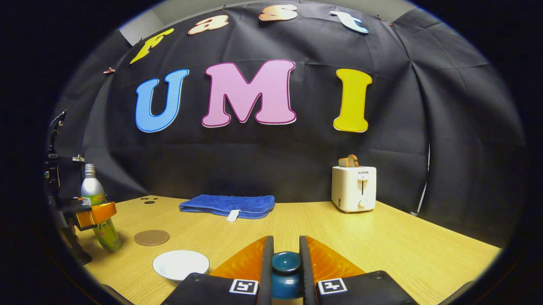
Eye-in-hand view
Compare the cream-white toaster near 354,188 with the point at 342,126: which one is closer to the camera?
the cream-white toaster near 354,188

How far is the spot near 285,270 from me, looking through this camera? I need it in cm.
~8.3 centimetres

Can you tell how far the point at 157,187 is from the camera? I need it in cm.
~68.5 centimetres

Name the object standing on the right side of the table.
A cream-white toaster.

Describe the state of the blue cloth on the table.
The blue cloth is folded and lying flat on the table.

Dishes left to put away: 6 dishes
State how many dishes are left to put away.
There are 6 dishes left to put away.

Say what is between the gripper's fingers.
A dark teal, round-topped object.

